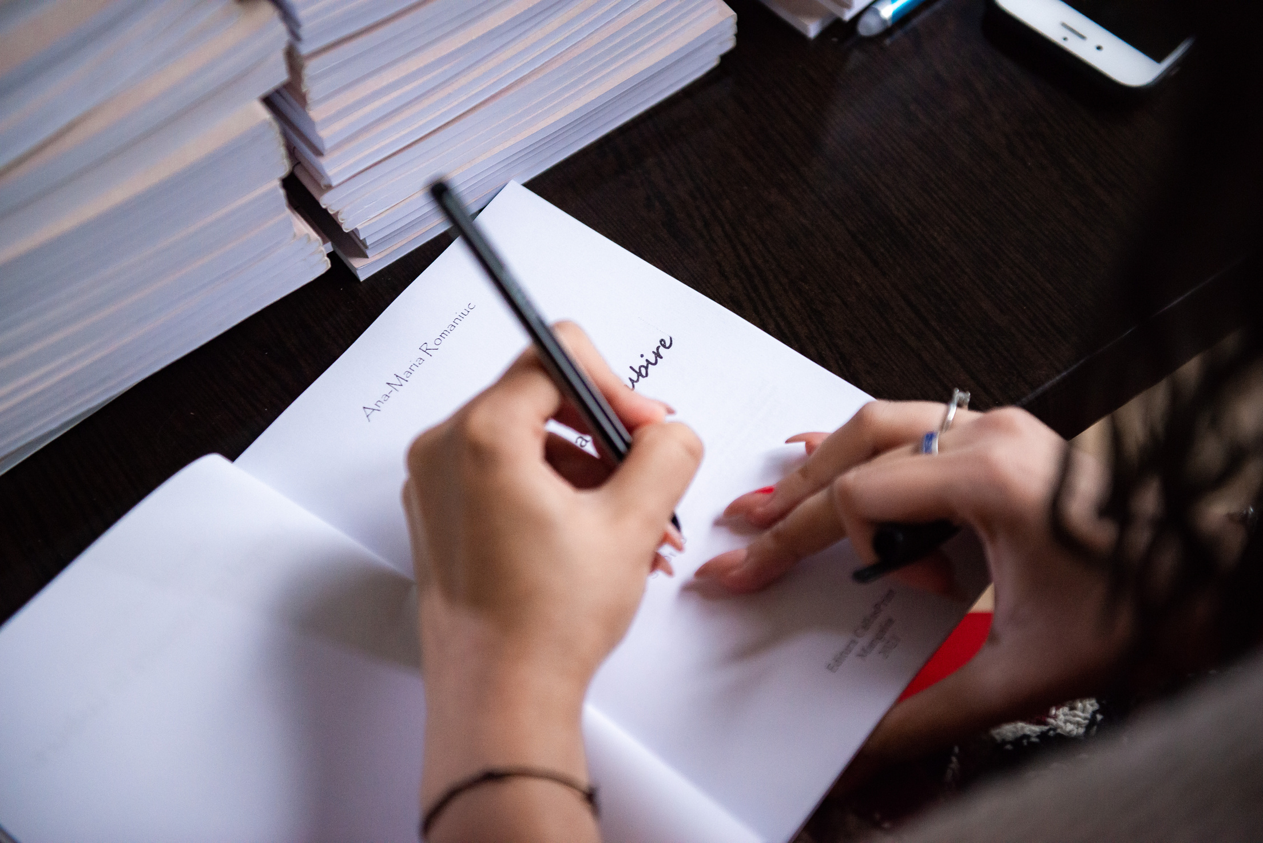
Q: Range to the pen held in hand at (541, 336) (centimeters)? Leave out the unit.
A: 34.5
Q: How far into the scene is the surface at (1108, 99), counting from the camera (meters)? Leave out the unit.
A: 0.506
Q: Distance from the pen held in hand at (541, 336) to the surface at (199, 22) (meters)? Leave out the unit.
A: 0.145
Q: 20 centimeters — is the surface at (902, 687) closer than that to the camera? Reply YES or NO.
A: NO
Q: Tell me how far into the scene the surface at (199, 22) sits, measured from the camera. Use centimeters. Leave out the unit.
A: 35.2
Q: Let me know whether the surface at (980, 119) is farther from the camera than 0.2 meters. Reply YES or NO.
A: YES
